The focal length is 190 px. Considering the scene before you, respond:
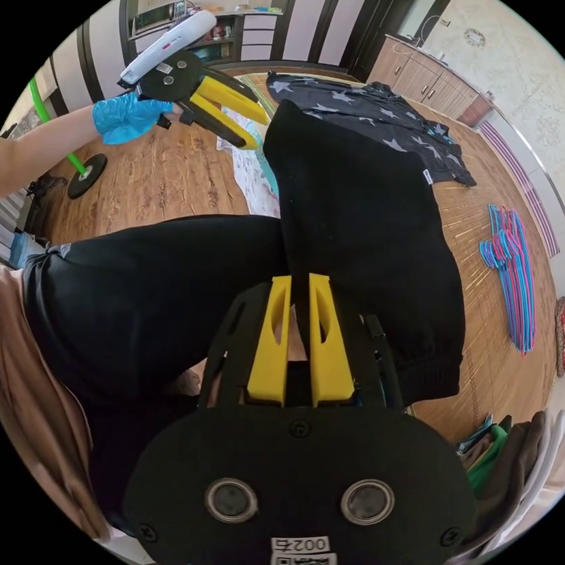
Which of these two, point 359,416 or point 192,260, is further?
point 192,260

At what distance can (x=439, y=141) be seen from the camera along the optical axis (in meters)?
0.469

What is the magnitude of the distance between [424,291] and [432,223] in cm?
15.0

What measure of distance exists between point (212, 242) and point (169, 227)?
5.8 centimetres

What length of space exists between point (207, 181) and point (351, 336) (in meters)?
1.204

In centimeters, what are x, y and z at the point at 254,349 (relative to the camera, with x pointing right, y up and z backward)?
(-1.1, -2.7, -7.4)

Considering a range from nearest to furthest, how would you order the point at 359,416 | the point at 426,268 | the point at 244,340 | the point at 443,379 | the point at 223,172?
the point at 359,416 < the point at 244,340 < the point at 443,379 < the point at 426,268 < the point at 223,172

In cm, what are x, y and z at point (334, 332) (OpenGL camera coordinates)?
(2.2, -2.2, -7.9)

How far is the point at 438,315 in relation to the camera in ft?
0.675

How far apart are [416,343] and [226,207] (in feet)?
3.356

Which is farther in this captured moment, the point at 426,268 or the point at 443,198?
the point at 443,198

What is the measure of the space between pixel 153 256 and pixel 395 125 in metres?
0.741

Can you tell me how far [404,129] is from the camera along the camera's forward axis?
1.413ft

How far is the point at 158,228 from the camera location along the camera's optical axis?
7.55 inches

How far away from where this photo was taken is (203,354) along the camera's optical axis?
0.720 feet

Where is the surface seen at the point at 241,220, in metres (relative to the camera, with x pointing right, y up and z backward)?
(-0.051, 0.077, -0.228)

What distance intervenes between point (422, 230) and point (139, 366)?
43.7 centimetres

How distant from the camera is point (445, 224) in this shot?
340mm

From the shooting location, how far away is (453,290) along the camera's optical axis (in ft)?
0.722

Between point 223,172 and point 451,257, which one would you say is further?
point 223,172

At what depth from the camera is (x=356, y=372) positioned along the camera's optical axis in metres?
0.063

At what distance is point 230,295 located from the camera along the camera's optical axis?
0.670 feet

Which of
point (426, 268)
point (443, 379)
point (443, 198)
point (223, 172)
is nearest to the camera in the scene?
point (443, 379)
